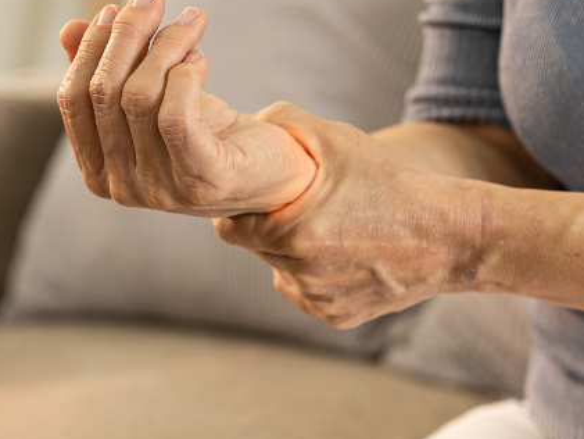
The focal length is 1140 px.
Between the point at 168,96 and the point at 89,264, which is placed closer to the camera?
the point at 168,96

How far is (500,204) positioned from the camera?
1.95ft

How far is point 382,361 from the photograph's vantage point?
45.2 inches

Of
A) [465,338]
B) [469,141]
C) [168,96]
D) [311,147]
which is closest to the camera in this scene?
[168,96]

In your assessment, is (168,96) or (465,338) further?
(465,338)

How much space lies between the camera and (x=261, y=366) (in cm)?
110

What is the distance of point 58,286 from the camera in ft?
4.18

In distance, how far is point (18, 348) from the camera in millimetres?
1175

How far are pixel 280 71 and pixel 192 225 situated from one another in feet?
0.60

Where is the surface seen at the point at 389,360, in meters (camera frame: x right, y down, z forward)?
(0.10, 0.14, 1.13)

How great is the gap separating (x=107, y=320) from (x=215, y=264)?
0.19 metres

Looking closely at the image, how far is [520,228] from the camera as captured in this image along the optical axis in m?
0.59

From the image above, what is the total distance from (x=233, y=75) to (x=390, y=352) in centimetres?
33

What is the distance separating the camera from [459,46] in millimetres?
778

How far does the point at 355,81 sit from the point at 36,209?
42 centimetres

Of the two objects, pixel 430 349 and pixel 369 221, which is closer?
pixel 369 221

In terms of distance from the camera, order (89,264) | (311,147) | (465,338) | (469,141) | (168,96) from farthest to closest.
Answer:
(89,264) > (465,338) > (469,141) > (311,147) > (168,96)

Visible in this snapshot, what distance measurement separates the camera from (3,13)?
122 inches

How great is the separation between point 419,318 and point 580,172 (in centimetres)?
44

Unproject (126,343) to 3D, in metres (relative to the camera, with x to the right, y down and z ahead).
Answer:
(-0.17, 0.13, 1.18)

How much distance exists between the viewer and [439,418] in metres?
0.97

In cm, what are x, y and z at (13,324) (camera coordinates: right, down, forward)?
(-32, 12, 130)

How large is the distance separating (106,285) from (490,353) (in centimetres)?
44
